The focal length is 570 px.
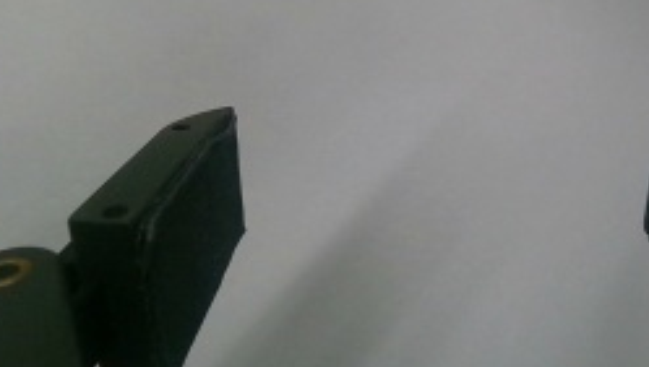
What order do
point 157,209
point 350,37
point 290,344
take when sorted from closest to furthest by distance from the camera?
1. point 157,209
2. point 290,344
3. point 350,37

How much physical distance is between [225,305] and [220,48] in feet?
0.27

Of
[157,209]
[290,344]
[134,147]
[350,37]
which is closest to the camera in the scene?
[157,209]

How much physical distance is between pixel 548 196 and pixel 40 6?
0.554 feet

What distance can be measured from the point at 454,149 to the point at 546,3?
0.08m

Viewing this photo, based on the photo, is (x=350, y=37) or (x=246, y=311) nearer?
(x=246, y=311)

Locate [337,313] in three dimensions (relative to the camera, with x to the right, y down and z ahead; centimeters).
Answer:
(0.4, 3.3, 14.8)

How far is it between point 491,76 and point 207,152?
124 mm

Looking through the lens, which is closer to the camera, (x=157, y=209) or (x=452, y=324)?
(x=157, y=209)

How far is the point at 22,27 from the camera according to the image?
7.13 inches

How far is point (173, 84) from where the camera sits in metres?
0.17

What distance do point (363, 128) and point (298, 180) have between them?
1.02 inches

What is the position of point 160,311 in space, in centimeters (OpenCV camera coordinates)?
(-2.0, 1.6, 7.4)

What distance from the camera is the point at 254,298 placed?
14.9 centimetres

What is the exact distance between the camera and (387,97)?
17.6 centimetres

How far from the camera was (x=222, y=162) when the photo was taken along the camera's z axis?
9.4 cm

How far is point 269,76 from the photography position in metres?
0.18

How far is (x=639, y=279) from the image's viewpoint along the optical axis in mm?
154

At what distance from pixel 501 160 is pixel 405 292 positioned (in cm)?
5.2

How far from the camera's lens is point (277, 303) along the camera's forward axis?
0.486ft

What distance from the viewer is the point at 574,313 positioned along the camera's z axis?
0.491 ft

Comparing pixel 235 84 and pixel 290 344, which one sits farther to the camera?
pixel 235 84

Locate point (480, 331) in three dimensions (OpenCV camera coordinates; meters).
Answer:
(0.041, 0.039, 0.147)
